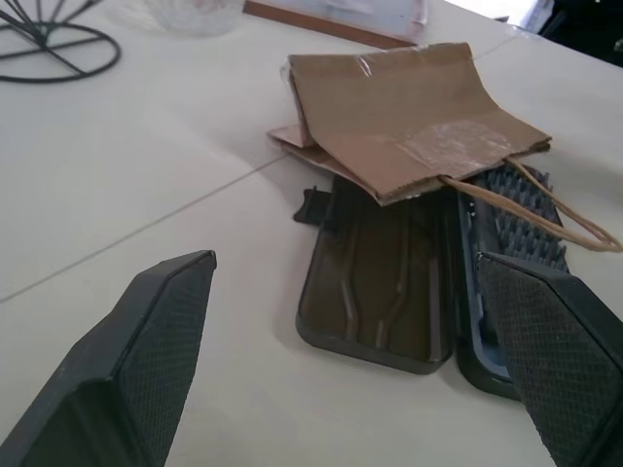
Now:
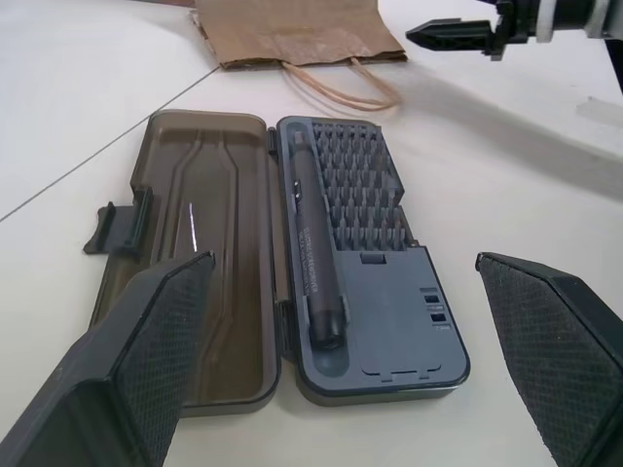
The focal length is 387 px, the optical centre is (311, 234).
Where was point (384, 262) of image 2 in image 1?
hidden
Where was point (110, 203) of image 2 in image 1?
[315, 187]
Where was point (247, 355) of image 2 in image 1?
[420, 330]
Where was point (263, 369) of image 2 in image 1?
[432, 344]
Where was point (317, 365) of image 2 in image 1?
[486, 353]
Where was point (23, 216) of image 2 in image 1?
[249, 182]
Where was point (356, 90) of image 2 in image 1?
hidden
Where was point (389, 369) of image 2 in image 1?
hidden
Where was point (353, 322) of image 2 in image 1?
hidden
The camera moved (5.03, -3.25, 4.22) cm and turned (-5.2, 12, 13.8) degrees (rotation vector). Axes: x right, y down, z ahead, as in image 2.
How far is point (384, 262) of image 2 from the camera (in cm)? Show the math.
Same point in image 1: hidden, so can't triangulate
Depth ≈ 20.4 cm
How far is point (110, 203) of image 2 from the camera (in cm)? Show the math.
Same point in image 1: (315, 187)
Lens distortion: small
Without the rotation = (315, 187) rotated by (5.2, -12, -13.8) degrees = (217, 160)
Parallax in x = 217 − 110 = 107 px
Pixels from centre = 217 − 311 = -94 px
Depth = (focal length × move right − pixels from centre × move ahead) / parallax = (387 × 5.03 − (-94) × 4.22) / 107 = (1946.61 − (-396.68)) / 107 = 2343.29 / 107 = 21.9 cm
